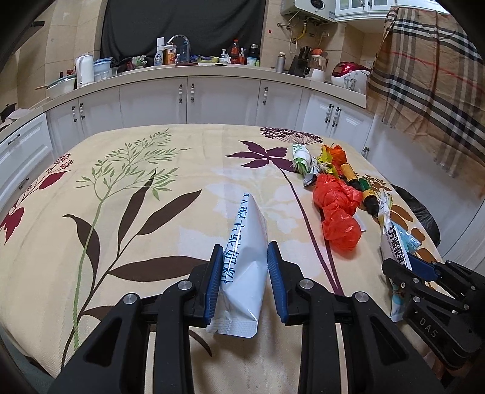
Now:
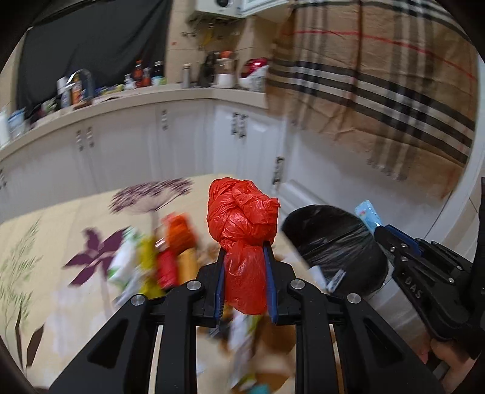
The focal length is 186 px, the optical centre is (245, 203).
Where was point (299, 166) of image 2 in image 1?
[381, 157]
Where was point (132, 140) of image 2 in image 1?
[232, 105]
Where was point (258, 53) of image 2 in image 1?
[347, 57]
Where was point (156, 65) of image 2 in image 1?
[252, 48]
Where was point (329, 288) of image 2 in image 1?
hidden
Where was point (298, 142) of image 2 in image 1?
[384, 137]
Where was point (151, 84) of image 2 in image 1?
[246, 63]
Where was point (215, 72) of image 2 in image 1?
[309, 66]
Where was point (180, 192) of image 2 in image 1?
[316, 141]
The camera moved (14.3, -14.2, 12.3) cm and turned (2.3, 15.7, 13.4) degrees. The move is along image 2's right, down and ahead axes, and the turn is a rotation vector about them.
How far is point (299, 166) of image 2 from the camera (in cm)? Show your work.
Same point in image 1: (381, 157)
Lens distortion: too large to triangulate
Depth by eye ≈ 62.3 cm
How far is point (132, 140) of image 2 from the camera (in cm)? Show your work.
Same point in image 1: (232, 105)
Lens distortion: too large to triangulate
Depth by eye ≈ 85.4 cm
